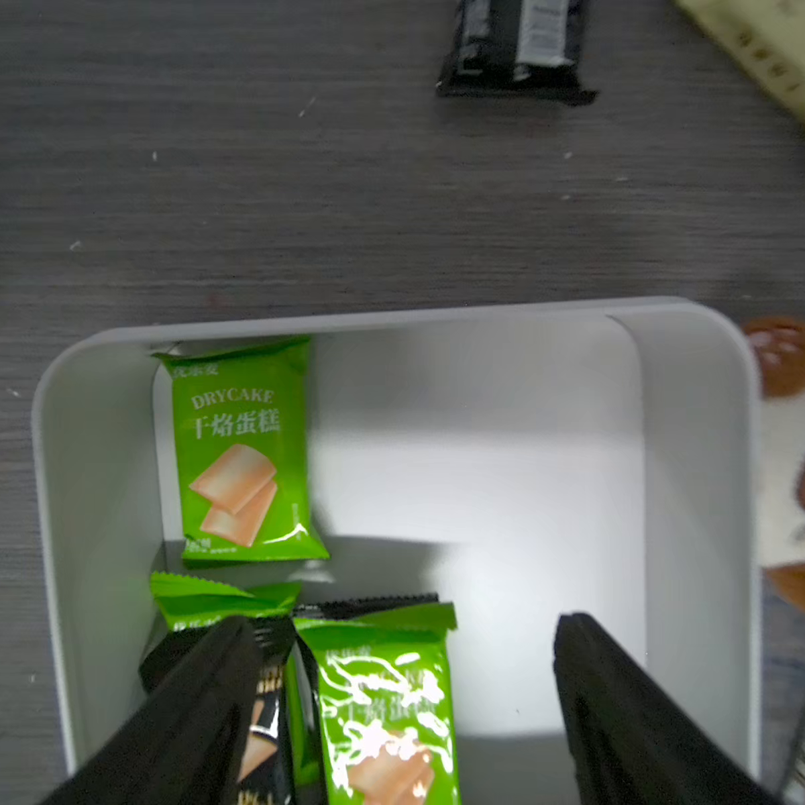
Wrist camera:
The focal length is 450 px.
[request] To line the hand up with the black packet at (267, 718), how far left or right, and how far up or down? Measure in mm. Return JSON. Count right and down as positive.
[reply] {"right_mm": -37, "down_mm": 54}
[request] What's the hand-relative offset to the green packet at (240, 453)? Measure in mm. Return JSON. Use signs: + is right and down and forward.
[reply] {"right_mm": -48, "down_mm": -6, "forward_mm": 59}
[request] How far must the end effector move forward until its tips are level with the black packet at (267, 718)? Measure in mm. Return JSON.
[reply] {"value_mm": 17}
